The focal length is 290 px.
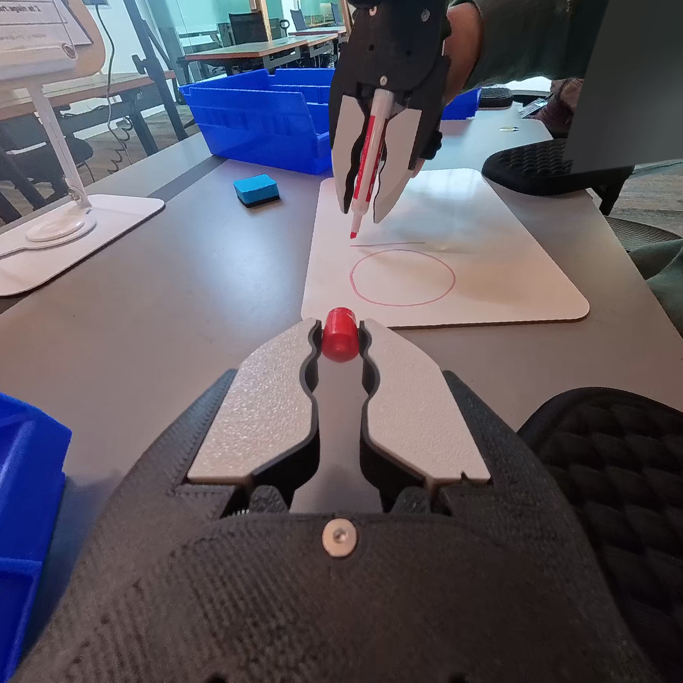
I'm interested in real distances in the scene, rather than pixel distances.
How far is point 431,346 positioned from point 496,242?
163mm

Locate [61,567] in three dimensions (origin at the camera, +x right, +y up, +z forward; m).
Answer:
(-0.133, -0.108, 0.137)

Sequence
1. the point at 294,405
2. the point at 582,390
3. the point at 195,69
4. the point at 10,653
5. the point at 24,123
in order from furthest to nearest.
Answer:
1. the point at 195,69
2. the point at 24,123
3. the point at 582,390
4. the point at 10,653
5. the point at 294,405

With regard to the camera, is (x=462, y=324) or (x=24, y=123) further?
(x=24, y=123)

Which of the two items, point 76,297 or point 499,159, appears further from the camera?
point 499,159

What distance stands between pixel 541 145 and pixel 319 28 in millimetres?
5758

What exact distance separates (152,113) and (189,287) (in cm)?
625.4

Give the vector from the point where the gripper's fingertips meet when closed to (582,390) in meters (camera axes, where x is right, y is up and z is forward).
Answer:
(0.138, -0.037, 0.020)

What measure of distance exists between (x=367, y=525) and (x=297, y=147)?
51.0 centimetres

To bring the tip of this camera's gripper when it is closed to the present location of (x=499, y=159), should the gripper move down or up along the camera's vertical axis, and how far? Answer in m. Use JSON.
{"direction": "up", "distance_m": 0.247}

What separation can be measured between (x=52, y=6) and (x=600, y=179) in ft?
2.120

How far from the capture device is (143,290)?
28.0 centimetres

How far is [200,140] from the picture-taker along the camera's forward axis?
64.0 centimetres

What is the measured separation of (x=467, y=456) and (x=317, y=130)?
2.345 ft

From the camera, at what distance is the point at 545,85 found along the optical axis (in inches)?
40.88

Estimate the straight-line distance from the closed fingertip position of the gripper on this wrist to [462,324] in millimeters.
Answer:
123

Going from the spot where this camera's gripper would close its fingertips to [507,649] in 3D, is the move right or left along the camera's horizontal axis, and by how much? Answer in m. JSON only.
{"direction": "right", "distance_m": 0.023}

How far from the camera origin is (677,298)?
0.736ft

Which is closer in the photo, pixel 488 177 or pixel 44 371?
pixel 44 371

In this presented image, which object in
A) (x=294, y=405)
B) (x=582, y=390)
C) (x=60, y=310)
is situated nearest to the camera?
(x=294, y=405)

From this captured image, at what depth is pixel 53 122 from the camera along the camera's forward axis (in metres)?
0.336

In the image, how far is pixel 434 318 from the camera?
228mm

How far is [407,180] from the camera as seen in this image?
0.256 meters

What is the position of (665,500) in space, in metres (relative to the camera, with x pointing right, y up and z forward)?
(0.141, -0.069, 0.124)

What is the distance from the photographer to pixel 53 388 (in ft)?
0.682

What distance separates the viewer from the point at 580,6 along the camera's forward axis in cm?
23.7

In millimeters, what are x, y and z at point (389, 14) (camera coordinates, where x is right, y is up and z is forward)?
(35, 237, 207)
